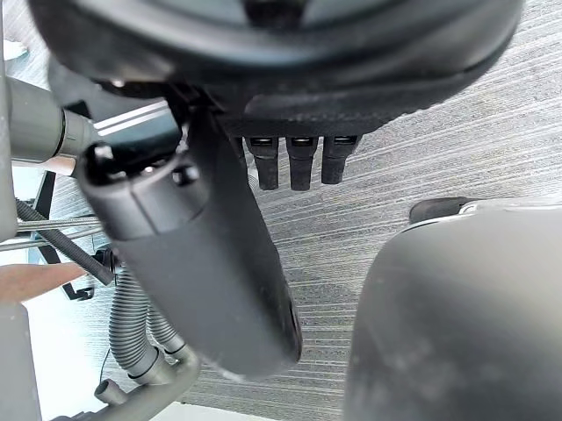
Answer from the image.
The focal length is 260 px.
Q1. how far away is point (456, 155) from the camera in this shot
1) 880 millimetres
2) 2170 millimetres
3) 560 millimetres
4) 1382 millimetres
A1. 3

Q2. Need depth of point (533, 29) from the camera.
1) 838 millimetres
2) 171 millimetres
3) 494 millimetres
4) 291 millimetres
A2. 3

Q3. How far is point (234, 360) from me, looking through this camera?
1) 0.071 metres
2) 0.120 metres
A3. 1

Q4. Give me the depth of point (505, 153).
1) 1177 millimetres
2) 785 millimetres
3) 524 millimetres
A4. 3

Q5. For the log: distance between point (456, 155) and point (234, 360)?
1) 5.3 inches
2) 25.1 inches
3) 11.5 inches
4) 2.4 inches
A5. 2

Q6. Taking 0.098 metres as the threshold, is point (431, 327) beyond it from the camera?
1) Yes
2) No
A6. 1

